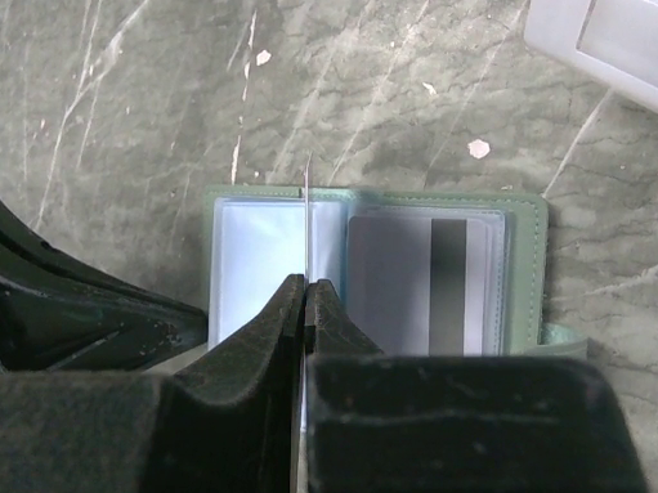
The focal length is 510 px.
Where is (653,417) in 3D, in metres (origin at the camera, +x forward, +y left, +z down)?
(0.149, -0.095, 0.050)

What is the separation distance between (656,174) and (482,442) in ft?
0.483

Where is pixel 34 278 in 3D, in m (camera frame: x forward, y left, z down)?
(0.201, 0.117, 0.013)

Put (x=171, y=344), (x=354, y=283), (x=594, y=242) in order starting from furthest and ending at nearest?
(x=171, y=344) > (x=354, y=283) > (x=594, y=242)

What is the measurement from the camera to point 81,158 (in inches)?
12.61

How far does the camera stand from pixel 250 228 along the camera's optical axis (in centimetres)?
22.1

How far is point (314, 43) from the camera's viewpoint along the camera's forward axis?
0.213 metres

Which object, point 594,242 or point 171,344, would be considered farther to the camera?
point 171,344

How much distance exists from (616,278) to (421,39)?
10.7 centimetres

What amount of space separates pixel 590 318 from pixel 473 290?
0.037 metres

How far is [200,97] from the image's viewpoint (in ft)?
0.835

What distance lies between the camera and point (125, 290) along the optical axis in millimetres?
228

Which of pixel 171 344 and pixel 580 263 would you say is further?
pixel 171 344

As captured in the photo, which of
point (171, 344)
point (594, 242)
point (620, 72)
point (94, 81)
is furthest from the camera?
point (94, 81)

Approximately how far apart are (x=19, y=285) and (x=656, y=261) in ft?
0.722

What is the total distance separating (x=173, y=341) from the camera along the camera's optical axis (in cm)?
23.6

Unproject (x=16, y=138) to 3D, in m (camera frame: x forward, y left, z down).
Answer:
(0.371, 0.233, -0.080)

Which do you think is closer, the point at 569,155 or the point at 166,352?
the point at 569,155

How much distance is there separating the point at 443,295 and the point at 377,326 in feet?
0.092

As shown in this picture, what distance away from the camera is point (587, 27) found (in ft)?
0.393

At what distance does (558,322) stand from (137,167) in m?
0.232

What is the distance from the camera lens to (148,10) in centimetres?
27.6

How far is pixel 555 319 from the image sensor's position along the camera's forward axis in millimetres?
164
